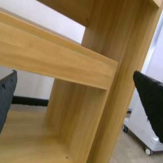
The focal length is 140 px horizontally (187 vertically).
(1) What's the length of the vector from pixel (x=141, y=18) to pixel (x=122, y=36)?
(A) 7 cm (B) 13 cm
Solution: A
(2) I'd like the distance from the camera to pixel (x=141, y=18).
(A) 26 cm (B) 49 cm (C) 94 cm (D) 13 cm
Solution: B
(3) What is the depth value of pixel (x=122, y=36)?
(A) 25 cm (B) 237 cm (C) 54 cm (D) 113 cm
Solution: C
